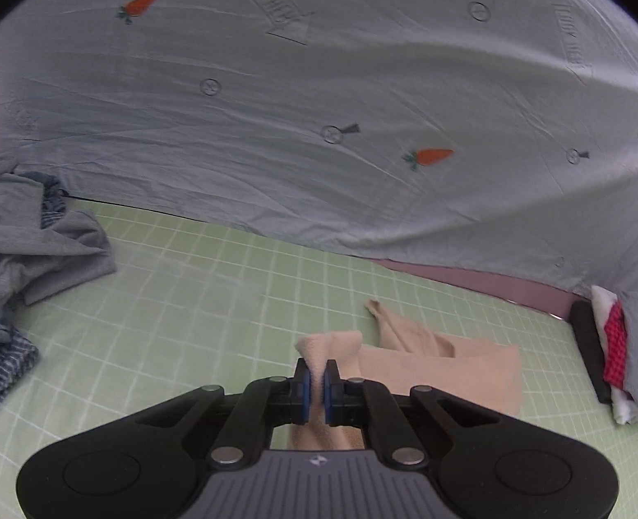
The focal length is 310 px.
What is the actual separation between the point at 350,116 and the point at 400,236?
0.20 m

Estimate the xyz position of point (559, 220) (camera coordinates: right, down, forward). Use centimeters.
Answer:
(47.9, -9.3, 47.1)

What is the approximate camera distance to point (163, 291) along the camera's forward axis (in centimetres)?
33.1

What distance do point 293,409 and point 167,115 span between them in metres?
0.47

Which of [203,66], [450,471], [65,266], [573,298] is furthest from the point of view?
[573,298]

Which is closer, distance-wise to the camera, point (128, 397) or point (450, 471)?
point (450, 471)

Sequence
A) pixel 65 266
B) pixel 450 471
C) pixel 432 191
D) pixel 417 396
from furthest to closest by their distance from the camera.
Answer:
pixel 432 191
pixel 65 266
pixel 417 396
pixel 450 471

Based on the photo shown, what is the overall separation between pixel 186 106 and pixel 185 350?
13.59 inches

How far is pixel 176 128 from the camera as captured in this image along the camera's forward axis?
1.337 feet

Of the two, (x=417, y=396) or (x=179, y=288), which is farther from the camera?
(x=179, y=288)

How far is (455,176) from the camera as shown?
42.4cm

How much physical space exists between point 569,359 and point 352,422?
67.9 cm

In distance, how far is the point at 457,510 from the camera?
37 millimetres

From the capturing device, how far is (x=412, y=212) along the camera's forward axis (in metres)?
0.47

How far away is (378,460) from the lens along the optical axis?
5.5 centimetres

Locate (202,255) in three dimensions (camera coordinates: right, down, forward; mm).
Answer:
(-159, -8, 400)

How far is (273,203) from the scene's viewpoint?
46.8cm

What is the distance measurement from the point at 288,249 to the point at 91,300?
0.29 m

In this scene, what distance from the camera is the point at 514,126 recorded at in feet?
1.16

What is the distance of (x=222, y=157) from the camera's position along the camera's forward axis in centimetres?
43.6

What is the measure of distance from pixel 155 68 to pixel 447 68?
0.40 metres

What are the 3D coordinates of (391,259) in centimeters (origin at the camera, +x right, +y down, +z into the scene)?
(12.1, 0.0, 50.2)

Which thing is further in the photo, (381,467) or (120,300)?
(120,300)
